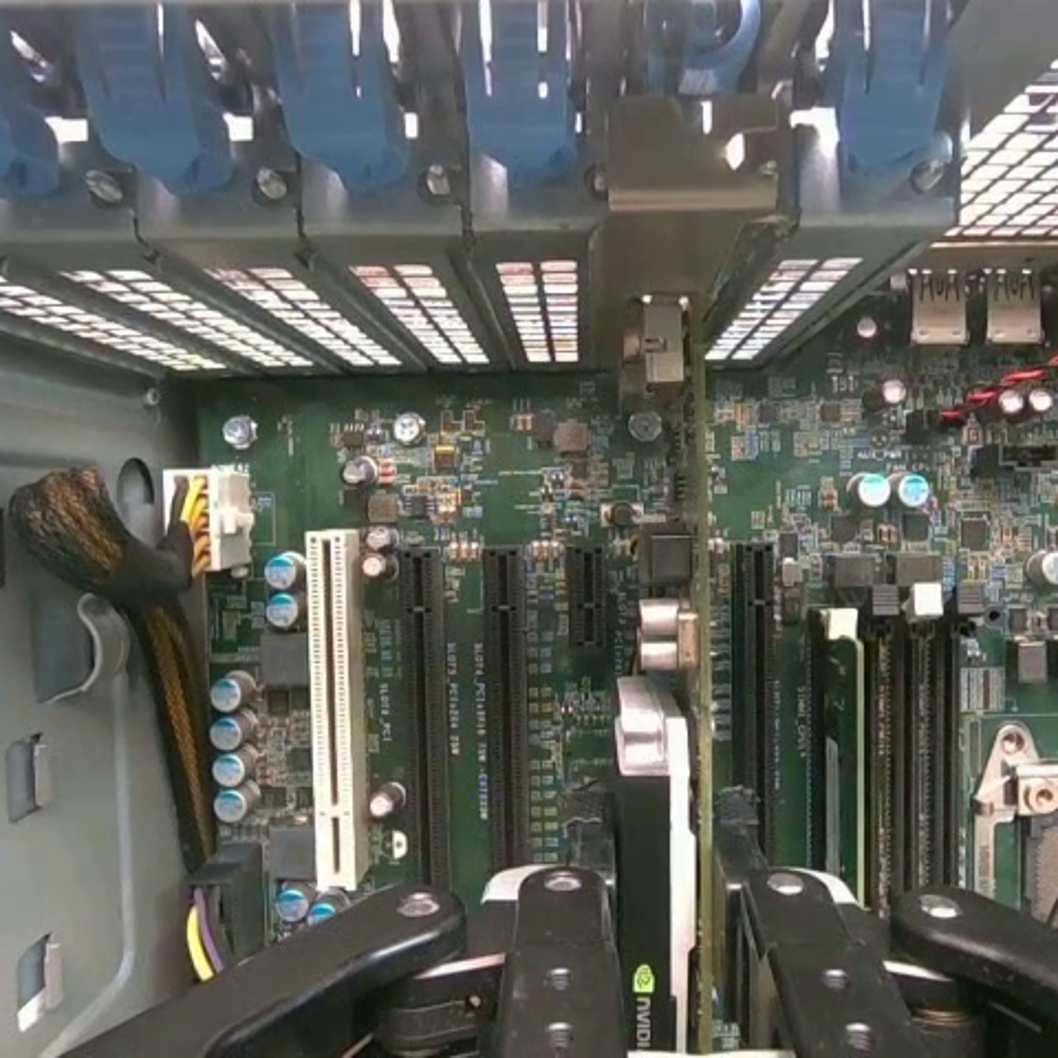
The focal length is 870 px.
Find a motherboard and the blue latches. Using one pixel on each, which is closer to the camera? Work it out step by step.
Motherboard: at (457, 463), depth ≈ 21.6 cm
Blue latches: at (347, 91), depth ≈ 9.3 cm
Comparison: 9.3 < 21.6
Answer: blue latches
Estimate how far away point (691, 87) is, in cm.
10.2
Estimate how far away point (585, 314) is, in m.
0.154
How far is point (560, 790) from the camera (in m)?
0.220
